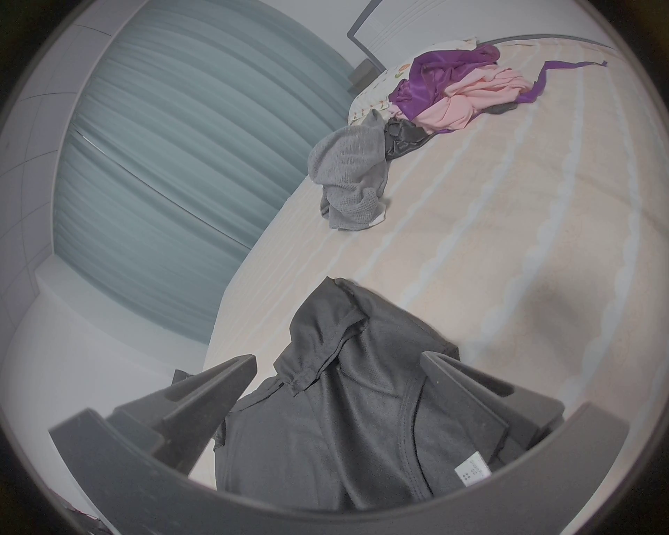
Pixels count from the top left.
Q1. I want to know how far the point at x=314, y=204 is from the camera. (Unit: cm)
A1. 55.4 centimeters

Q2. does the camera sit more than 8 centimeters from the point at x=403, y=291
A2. yep

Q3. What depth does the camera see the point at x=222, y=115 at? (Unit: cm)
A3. 91.4 centimeters

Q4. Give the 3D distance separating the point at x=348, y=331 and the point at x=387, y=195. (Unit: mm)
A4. 223 millimeters

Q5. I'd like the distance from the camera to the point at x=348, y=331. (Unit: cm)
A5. 19.1 centimeters

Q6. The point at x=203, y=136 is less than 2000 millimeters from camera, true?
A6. yep

